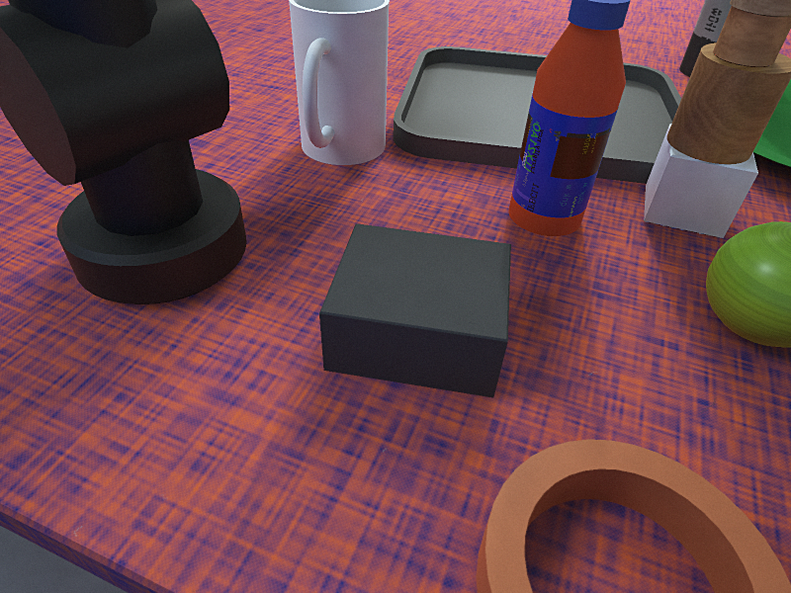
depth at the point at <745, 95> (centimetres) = 31.7
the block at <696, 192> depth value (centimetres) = 36.1
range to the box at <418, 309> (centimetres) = 25.2
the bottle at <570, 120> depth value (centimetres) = 31.6
